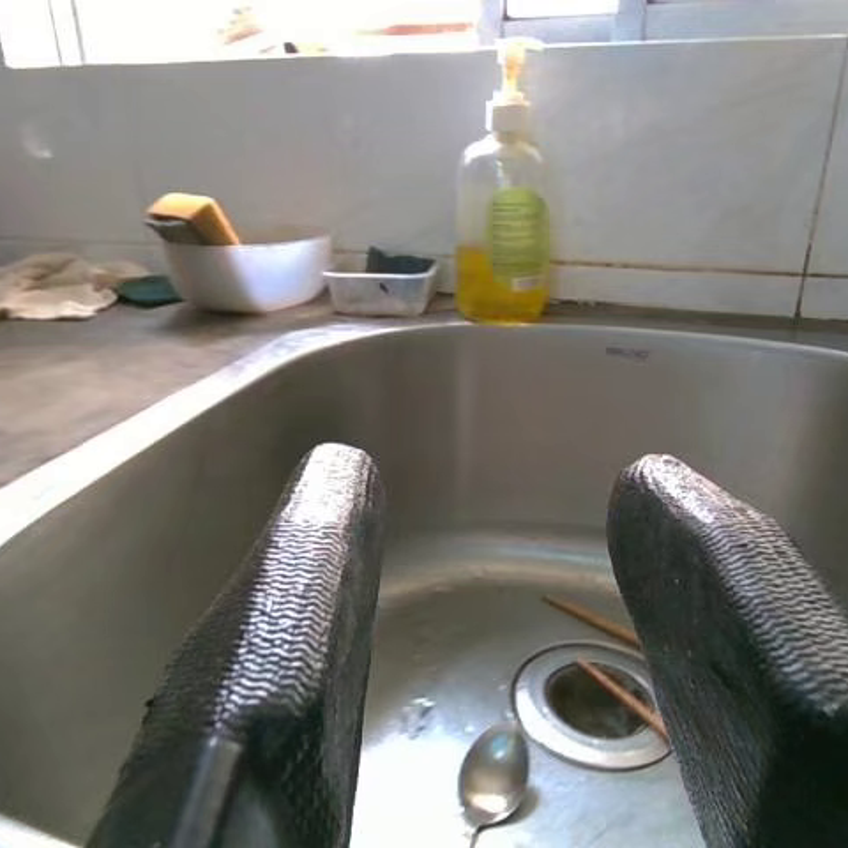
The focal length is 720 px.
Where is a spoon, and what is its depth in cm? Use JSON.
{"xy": [493, 771], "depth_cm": 37.0}
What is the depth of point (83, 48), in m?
0.724
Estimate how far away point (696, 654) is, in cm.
7.5
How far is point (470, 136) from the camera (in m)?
0.541
